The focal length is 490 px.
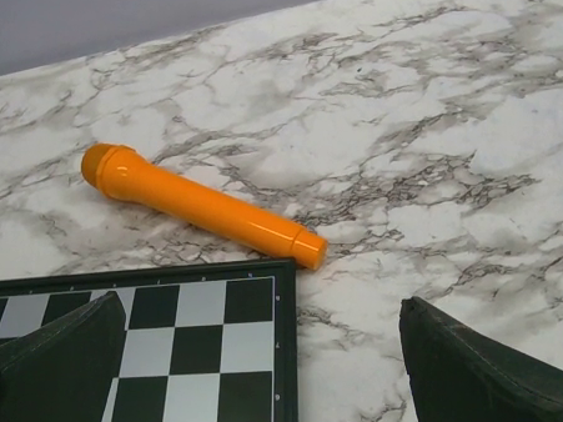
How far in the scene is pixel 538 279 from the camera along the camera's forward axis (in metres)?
0.345

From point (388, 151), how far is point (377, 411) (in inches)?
9.00

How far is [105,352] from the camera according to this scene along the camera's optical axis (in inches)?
5.20

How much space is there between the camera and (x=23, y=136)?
53.7cm

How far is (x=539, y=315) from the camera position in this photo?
32.9 cm

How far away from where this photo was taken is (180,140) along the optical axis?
0.493 m

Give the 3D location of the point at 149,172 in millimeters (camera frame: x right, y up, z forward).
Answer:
(-112, 32, 418)

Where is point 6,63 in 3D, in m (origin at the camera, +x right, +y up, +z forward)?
(-0.343, 0.184, 0.619)

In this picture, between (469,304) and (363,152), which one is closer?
(469,304)

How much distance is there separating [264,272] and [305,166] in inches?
4.97

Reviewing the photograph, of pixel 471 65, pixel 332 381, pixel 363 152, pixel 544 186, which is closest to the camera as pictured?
pixel 332 381

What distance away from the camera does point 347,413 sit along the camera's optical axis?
308 mm

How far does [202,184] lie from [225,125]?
0.076m

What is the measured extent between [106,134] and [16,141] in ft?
0.347

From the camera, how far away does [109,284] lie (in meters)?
0.375

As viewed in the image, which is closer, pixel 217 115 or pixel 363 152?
pixel 363 152

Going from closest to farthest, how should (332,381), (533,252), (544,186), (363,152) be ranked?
(332,381) → (533,252) → (544,186) → (363,152)

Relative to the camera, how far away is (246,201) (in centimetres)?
43.2

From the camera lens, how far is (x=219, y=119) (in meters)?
0.503

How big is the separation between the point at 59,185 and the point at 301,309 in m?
0.280

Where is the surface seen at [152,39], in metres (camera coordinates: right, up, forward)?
(-0.160, 0.212, 0.620)

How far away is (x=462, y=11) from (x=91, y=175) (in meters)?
0.427

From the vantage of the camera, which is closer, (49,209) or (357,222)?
(357,222)
